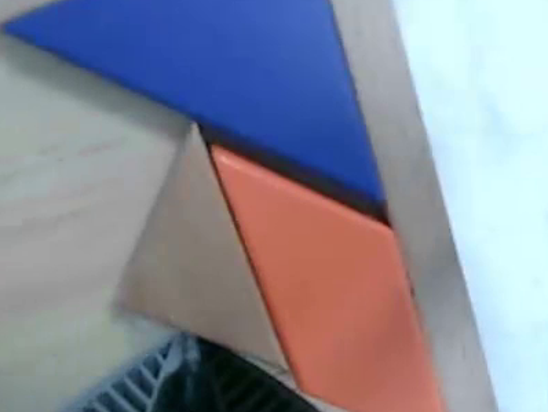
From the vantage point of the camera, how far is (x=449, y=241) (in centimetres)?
11.0

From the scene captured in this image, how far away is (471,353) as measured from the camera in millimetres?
116

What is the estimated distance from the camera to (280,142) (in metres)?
0.102

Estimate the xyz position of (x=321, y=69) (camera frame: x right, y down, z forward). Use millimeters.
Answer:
(7, -21, 100)

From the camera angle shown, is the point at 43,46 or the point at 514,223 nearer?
the point at 43,46

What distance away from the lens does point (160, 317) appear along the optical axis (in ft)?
0.347

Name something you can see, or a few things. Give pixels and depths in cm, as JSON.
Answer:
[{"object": "large blue triangle", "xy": [234, 37], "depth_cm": 9.8}, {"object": "wood-coloured triangle", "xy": [193, 270], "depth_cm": 10.5}, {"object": "orange parallelogram", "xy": [338, 299], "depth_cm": 10.9}]

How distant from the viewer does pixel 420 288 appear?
0.111m

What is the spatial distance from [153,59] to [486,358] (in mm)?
86

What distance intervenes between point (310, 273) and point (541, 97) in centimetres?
5.2

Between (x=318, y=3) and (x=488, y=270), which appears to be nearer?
(x=318, y=3)

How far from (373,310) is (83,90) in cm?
6.3

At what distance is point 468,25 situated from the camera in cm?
11.1

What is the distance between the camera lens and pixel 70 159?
0.107 meters

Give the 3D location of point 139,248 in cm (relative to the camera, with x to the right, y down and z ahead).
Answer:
(-2.3, 0.7, 10.3)

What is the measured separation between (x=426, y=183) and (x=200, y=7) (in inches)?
1.84

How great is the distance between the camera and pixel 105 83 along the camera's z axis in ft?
0.343
